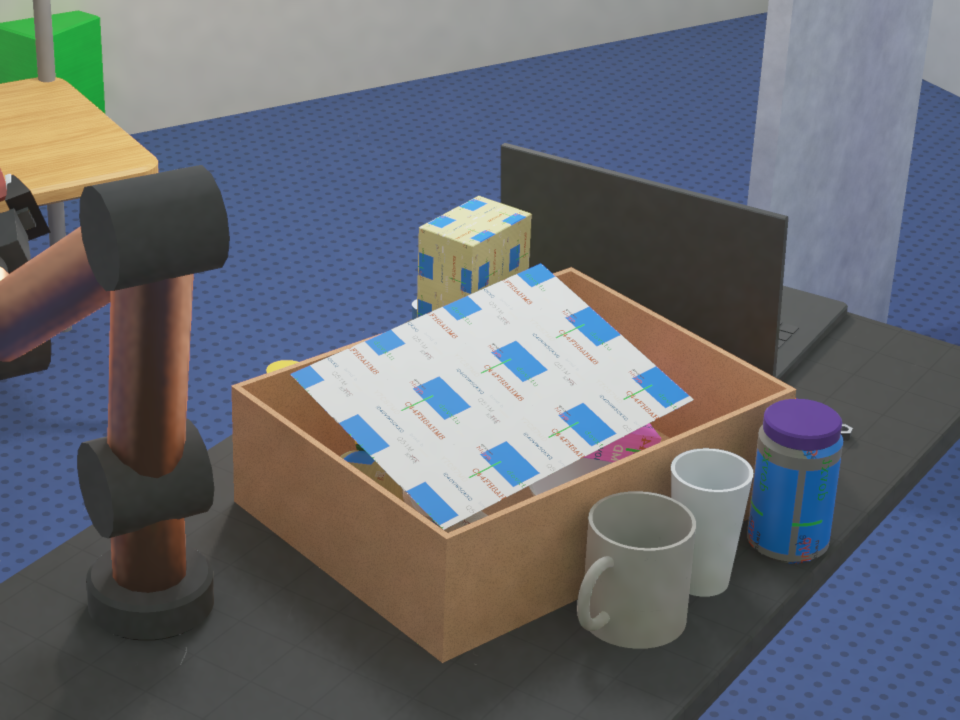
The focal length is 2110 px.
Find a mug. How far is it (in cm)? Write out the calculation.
Pixel: (634, 578)
Edges: (628, 647), (644, 492)
Apparent span = √((644 − 628)² + (647 − 492)²) = 156 px
True span ≈ 13.0 cm
Distance = focal length × true span / apparent span = 2110 × 13.0 / 156 = 175.8 cm
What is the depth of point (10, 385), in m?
3.483
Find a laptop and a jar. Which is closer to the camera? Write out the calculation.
Laptop: at (671, 255), depth ≈ 209.4 cm
Jar: at (795, 480), depth ≈ 180.4 cm
Depths: 180.4 < 209.4
Closer: jar
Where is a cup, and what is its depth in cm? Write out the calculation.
Pixel: (713, 511)
Edges: (712, 449), (712, 595)
Apparent span = 595 − 449 = 146 px
True span ≈ 12.4 cm
Distance = focal length × true span / apparent span = 2110 × 12.4 / 146 = 179.2 cm
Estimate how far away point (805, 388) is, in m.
2.128
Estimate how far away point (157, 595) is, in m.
1.716
